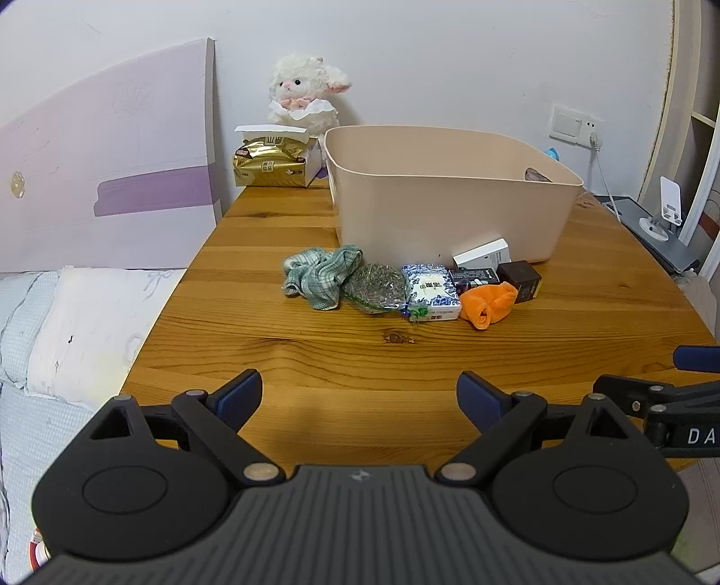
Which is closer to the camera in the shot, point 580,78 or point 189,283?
point 189,283

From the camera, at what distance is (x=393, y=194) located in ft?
0.934

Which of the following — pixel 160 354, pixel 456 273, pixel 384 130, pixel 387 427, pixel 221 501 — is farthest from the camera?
pixel 384 130

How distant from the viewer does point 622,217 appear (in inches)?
24.84

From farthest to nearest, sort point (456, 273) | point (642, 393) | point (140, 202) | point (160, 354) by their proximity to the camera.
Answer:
point (140, 202), point (456, 273), point (160, 354), point (642, 393)

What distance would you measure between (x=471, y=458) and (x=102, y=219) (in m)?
0.964

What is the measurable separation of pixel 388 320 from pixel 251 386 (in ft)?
0.643

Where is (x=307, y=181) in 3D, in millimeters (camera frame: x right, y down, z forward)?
(-90, -187, 538)

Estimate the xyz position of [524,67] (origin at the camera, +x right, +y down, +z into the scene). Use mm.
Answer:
(372, -511, 569)

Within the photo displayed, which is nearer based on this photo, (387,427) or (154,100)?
(387,427)

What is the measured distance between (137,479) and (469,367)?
26.3cm

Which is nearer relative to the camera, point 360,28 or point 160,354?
point 160,354

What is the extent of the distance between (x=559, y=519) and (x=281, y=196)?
21.21 inches

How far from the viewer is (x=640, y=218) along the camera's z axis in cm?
64.0

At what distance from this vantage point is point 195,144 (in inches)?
23.94

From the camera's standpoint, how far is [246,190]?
541 mm

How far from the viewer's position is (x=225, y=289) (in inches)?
13.43

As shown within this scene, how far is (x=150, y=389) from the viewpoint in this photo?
24.0 cm

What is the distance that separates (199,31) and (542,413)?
854mm

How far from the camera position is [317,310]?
320 millimetres

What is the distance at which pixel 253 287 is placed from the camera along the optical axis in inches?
13.54

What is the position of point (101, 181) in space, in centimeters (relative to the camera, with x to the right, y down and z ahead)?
(-65.8, -28.2, 62.8)

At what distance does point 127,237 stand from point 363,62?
2.342ft
